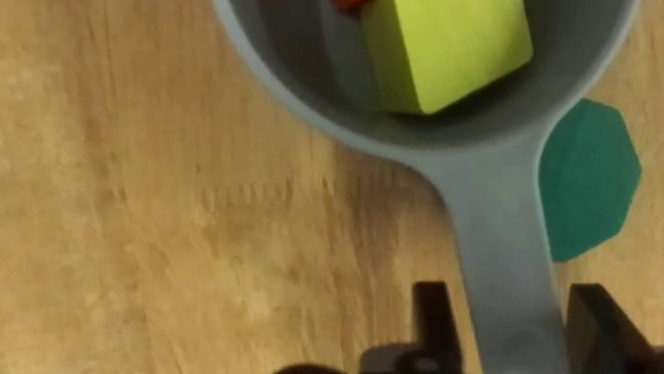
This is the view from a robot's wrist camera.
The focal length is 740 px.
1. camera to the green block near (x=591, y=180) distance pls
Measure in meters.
0.163 metres
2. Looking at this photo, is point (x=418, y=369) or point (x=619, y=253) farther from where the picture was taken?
point (x=619, y=253)
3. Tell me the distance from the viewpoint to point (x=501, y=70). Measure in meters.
0.163 metres
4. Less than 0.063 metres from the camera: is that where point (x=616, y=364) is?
no
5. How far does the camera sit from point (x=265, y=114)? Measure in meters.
0.200 metres
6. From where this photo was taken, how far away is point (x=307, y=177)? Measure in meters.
0.203 metres
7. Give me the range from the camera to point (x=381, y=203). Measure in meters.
0.206 metres
